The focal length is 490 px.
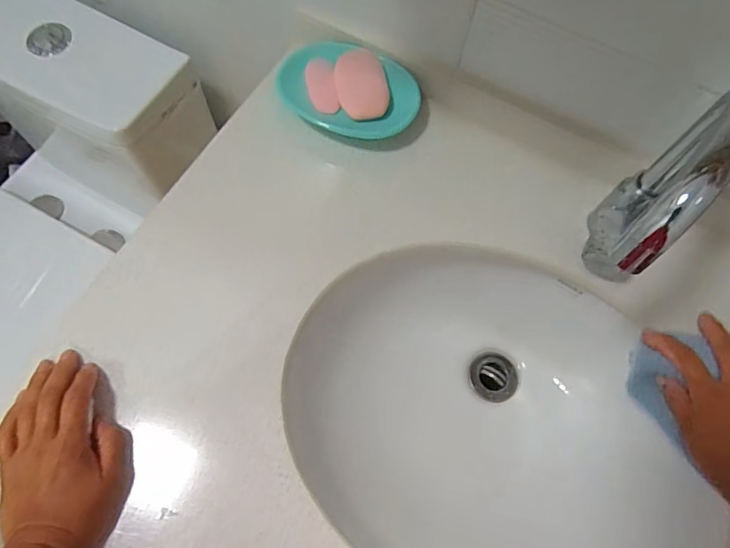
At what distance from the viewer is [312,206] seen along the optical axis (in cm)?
50.7

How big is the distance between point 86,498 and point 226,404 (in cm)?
11.8

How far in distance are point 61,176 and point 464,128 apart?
33.06 inches

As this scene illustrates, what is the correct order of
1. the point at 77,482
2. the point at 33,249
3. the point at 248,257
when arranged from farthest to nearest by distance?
1. the point at 33,249
2. the point at 248,257
3. the point at 77,482

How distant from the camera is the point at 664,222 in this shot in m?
0.272

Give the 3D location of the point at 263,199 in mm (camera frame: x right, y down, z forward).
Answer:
(-105, -77, 511)

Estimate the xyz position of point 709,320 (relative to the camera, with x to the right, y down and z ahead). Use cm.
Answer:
(31.9, 4.3, 45.8)

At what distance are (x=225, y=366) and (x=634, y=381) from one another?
15.15 inches

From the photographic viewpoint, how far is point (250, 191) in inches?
20.15

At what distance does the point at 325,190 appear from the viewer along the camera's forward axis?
1.673 feet

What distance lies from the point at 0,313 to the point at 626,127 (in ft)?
3.554

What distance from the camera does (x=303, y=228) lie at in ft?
1.643

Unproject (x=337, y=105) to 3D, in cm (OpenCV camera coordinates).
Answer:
(-2.9, -17.7, 52.1)

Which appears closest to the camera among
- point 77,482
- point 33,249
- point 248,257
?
point 77,482

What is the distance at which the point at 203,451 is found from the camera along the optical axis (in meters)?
0.410

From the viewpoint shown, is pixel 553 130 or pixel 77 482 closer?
pixel 77 482

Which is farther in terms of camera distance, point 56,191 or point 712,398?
point 56,191

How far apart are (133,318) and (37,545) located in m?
0.183

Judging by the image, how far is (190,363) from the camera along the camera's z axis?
1.451 feet

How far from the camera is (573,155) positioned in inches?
20.48

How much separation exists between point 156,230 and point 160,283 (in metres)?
0.056

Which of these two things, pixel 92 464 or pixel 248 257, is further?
pixel 248 257

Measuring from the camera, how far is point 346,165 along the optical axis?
0.518 m
